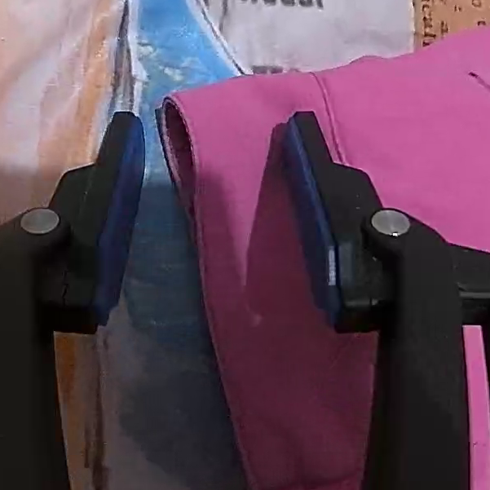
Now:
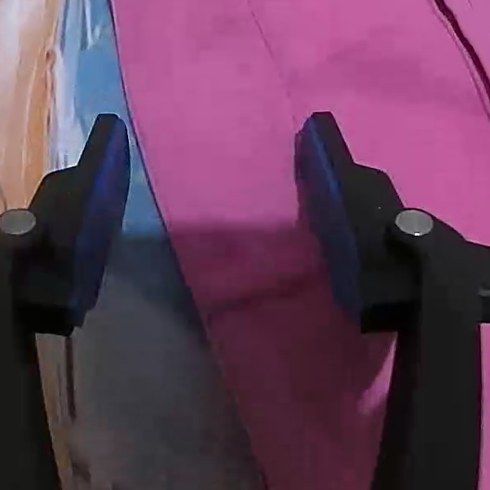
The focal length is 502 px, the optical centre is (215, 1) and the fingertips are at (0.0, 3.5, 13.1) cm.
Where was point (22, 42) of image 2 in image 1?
[42, 156]
